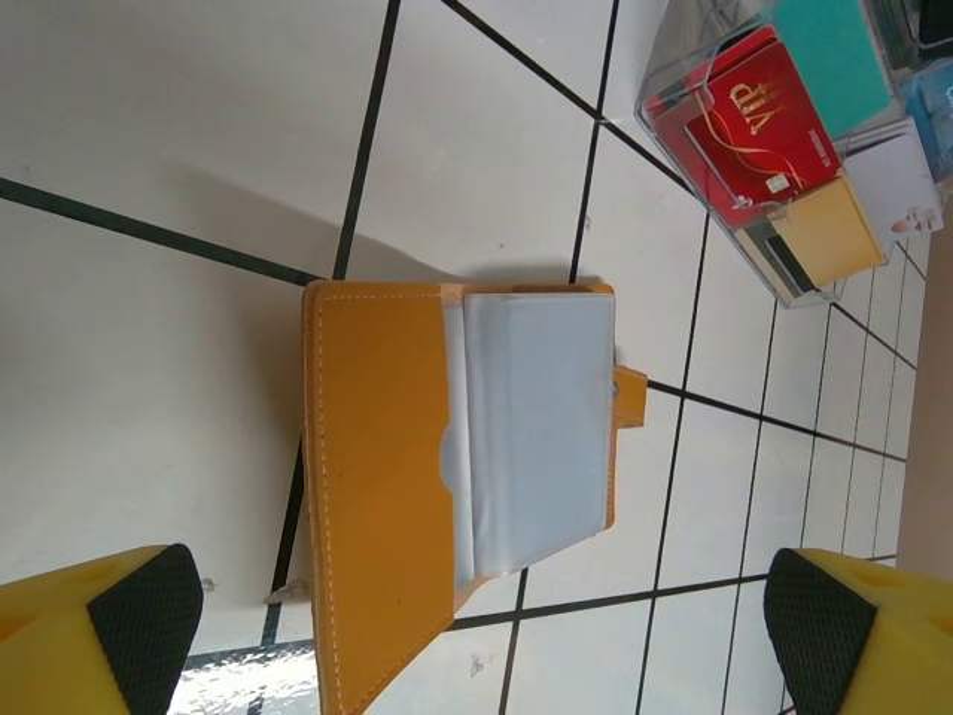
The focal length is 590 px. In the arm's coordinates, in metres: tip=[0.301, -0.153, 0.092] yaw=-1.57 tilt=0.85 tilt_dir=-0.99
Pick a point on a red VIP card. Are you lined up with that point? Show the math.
Red VIP card: at (752, 119)
Going straight down, the gripper lands at: (323, 509)
Offset right in the image ≈ 0.203 m
Offset up in the image ≈ 0.133 m
Image right, in the arm's axes = (cos(yaw), sin(yaw)) = (cos(-1.57), sin(-1.57)) = (0.001, -1.000)
Image up, in the arm's axes = (-sin(yaw), cos(yaw)) = (1.000, 0.001)
Move = offset right × image right + offset up × image up = 0.203 × (0.001, -1.000) + 0.133 × (1.000, 0.001) = (0.133, -0.203) m
Goal = tip + move = (0.301, -0.153) + (0.133, -0.203) = (0.434, -0.356) m
Length of the move = √(0.133² + (-0.203)²) = 0.243 m
Lined up (within 0.02 m)? 0.243 ≥ 0.02, so no
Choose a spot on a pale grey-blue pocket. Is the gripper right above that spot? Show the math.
Pale grey-blue pocket: at (536, 425)
Going straight down, the gripper lands at: (323, 509)
Offset right in the image ≈ 0.093 m
Offset up in the image ≈ 0.008 m
Image right, in the arm's axes = (cos(yaw), sin(yaw)) = (cos(-1.57), sin(-1.57)) = (0.001, -1.000)
Image up, in the arm's axes = (-sin(yaw), cos(yaw)) = (1.000, 0.001)
Move = offset right × image right + offset up × image up = 0.093 × (0.001, -1.000) + 0.008 × (1.000, 0.001) = (0.008, -0.093) m
Goal = tip + move = (0.301, -0.153) + (0.008, -0.093) = (0.309, -0.246) m
Length of the move = √(0.008² + (-0.093)²) = 0.093 m
Lined up (within 0.02 m)? 0.093 ≥ 0.02, so no
